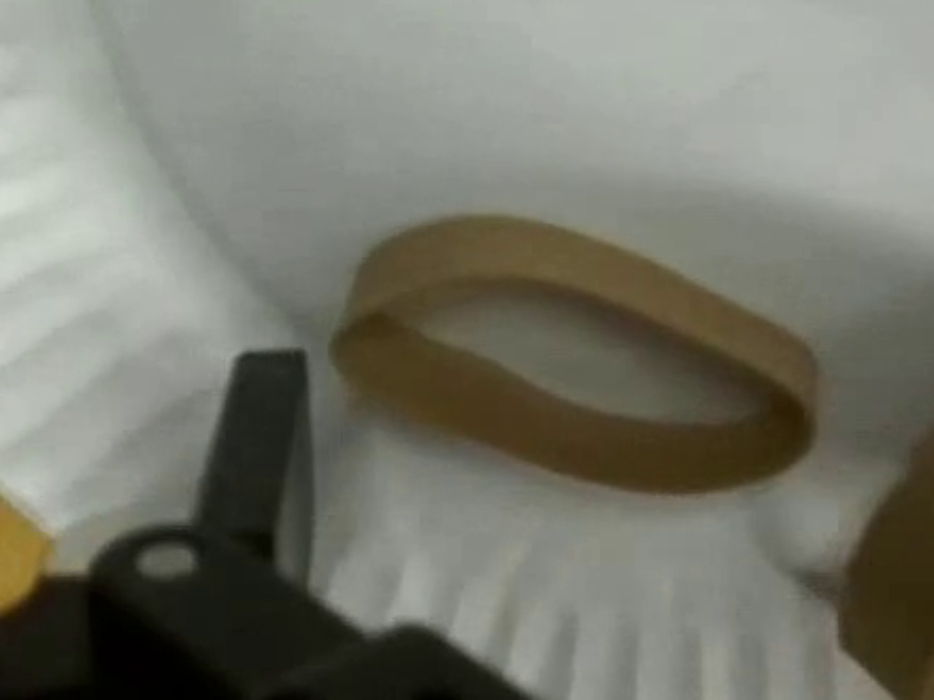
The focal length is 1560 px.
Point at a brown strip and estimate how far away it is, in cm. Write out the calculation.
Location: (449, 260)
Endpoints: (354, 279), (811, 436)
Size in the image = √((811 − 354)² + (436 − 279)²) = 483 px
Real size ≈ 5.6 cm
Depth = focal length × real size ÷ size in the image = 1560 × 5.6 ÷ 483 = 18.1 cm
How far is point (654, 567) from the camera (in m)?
0.197
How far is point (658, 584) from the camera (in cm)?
19.7
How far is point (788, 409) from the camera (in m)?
0.178
